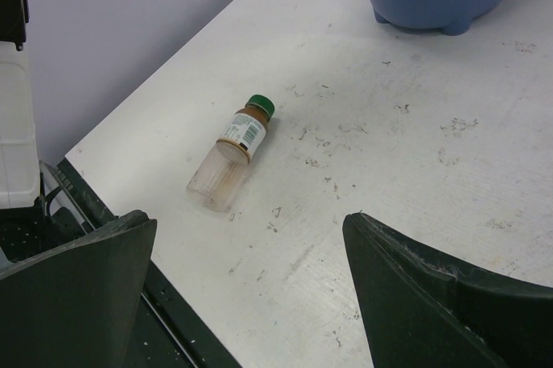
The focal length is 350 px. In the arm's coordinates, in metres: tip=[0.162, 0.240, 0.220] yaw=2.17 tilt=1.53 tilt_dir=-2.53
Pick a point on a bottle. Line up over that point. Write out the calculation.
Bottle: pixel (213, 186)
Where the gripper would land: (346, 333)
Gap right in the picture ≈ -0.139 m
Gap up in the picture ≈ 0.192 m
Picture right, in the arm's axes = (cos(yaw), sin(yaw)) = (cos(2.17), sin(2.17)) = (-0.564, 0.826)
Picture up, in the arm's axes = (-sin(yaw), cos(yaw)) = (-0.826, -0.564)
Move = gap right · picture right + gap up · picture up = -0.139 · (-0.564, 0.826) + 0.192 · (-0.826, -0.564) = (-0.080, -0.223) m
New position = tip + move = (0.162, 0.240) + (-0.080, -0.223) = (0.082, 0.017) m
Distance to move = √((-0.080)² + (-0.223)²) = 0.237 m
Lined up already (within 0.02 m)? 0.237 ≥ 0.02, so no
